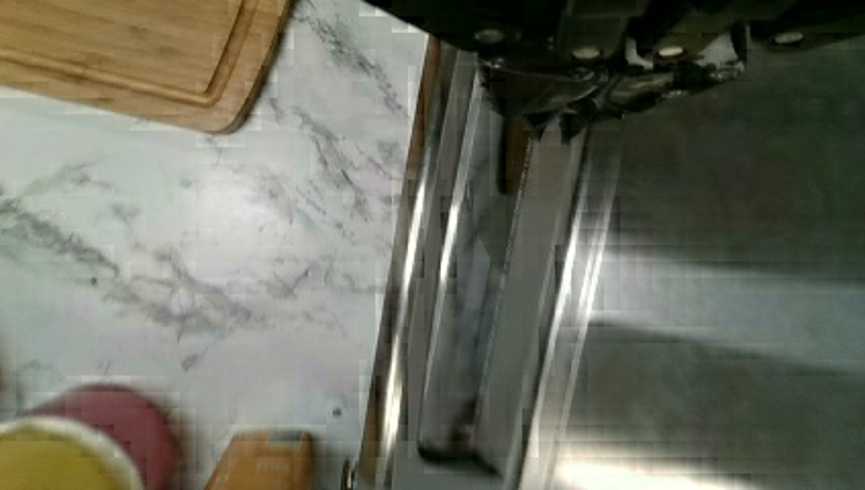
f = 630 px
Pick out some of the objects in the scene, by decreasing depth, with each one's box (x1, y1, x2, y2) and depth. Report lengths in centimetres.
- orange object: [206, 431, 314, 490]; 39.5 cm
- wooden cutting board: [0, 0, 290, 133]; 39.4 cm
- red round object: [29, 384, 180, 490]; 38.7 cm
- yellow round object: [0, 425, 129, 490]; 32.2 cm

